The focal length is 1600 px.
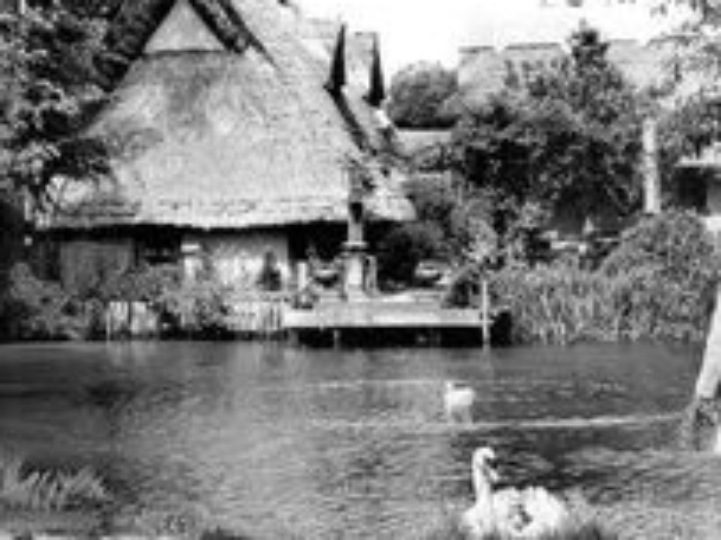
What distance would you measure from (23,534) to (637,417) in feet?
41.6

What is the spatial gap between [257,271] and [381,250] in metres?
3.86

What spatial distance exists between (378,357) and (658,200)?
11.4 meters

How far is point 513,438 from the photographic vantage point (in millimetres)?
17182

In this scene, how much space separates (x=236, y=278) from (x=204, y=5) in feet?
23.1

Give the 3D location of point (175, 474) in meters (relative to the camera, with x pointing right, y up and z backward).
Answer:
(-1.62, -1.79, -14.13)

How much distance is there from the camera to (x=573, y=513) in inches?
326

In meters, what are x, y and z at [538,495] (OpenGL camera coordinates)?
(0.85, -1.10, -8.21)

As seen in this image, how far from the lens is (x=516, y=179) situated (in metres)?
37.2

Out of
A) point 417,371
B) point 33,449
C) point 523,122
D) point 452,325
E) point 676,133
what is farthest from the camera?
point 523,122

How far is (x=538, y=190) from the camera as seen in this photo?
121 ft

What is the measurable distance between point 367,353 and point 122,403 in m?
9.79

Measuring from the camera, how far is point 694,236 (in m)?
33.4

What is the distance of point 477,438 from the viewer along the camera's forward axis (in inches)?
684

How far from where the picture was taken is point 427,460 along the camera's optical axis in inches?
609

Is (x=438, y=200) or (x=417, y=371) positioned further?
(x=438, y=200)

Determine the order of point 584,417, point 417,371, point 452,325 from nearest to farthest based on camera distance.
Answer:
1. point 584,417
2. point 417,371
3. point 452,325

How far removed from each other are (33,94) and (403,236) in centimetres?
928

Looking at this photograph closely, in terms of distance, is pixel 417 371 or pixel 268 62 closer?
pixel 417 371

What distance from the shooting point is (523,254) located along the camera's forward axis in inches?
1365

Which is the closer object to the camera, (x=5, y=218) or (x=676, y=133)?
(x=676, y=133)

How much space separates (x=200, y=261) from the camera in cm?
3415

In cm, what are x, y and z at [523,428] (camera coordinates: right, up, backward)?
(173, -170, -1814)
